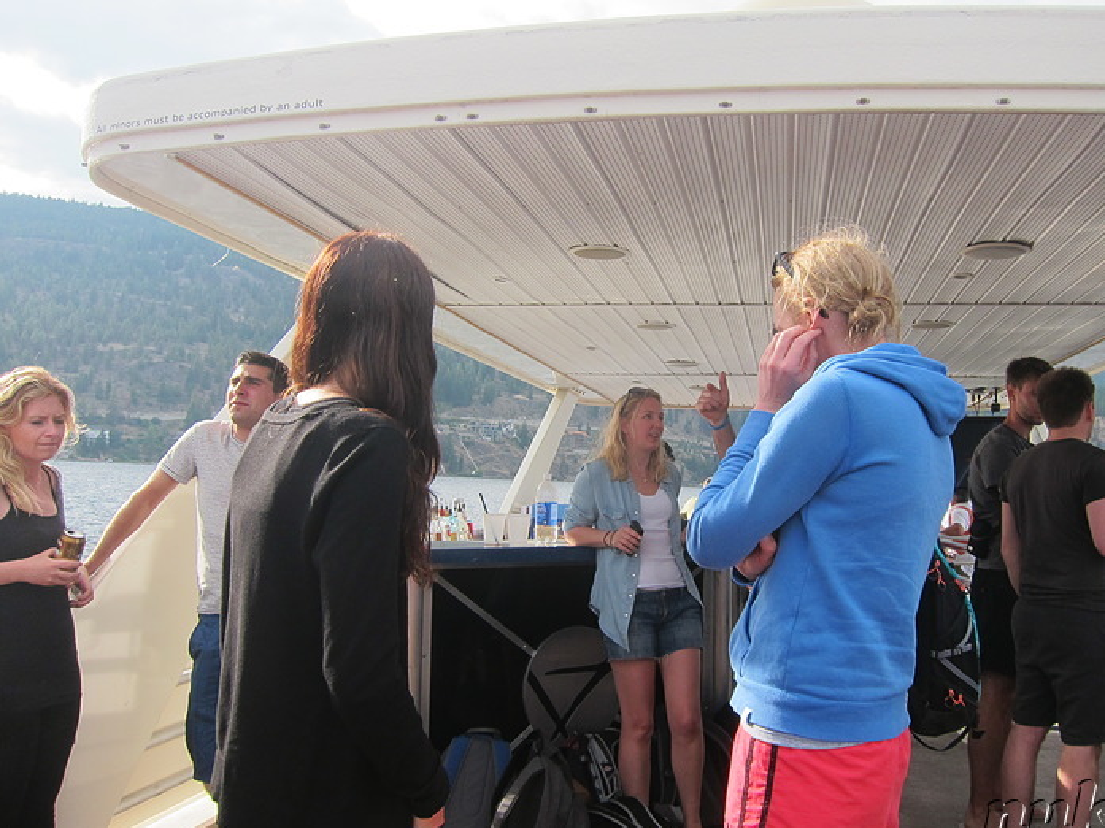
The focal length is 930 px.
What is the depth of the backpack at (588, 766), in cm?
373.8
